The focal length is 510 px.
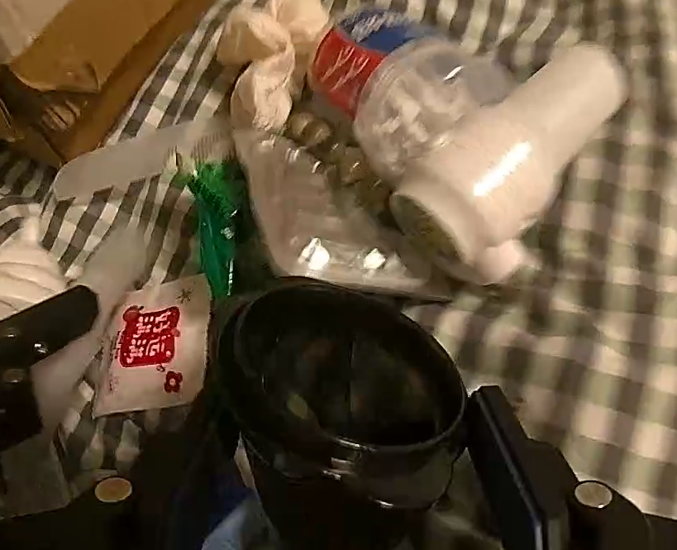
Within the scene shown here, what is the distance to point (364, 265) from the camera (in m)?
0.169

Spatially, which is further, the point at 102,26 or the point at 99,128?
the point at 99,128

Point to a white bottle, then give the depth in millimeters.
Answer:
(512, 154), 153 millimeters

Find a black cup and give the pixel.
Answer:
(347, 410)

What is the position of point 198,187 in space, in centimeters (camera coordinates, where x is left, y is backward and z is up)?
(5.7, -20.2, 3.6)

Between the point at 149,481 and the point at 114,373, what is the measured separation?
0.152 meters

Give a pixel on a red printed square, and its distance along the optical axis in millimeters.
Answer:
[146,361], 211 millimeters

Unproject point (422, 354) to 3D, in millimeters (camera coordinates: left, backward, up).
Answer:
(-21, -123, -20)

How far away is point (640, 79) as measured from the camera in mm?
177

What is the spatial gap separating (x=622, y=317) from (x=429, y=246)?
70 millimetres

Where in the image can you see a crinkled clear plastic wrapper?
(322,220)

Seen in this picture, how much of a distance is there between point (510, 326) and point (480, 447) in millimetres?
67

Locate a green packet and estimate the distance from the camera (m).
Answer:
(215, 212), 0.199 m

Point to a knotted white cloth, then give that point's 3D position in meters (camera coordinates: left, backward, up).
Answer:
(273, 55), at (0.031, -0.219, 0.101)

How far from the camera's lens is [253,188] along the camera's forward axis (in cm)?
19.3

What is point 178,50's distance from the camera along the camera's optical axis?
0.283 metres

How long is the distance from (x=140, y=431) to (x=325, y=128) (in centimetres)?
15.1

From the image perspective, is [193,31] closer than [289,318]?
No

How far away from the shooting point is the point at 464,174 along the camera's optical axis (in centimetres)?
14.9

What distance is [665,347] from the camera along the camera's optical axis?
13.7 centimetres

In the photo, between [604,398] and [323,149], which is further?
[323,149]

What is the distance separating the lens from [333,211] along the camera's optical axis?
0.181m

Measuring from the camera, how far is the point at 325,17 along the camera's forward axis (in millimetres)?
229
